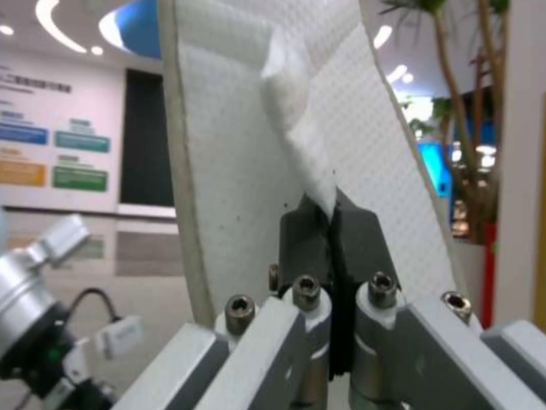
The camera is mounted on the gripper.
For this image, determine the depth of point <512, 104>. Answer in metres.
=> roughly 1.214 m
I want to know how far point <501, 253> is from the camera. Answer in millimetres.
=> roughly 1214 mm
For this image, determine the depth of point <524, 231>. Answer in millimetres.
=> roughly 1154 mm
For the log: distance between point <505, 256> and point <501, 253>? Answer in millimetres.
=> roughly 24 mm
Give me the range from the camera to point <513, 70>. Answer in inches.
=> roughly 47.8 in
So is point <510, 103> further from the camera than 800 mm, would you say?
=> yes
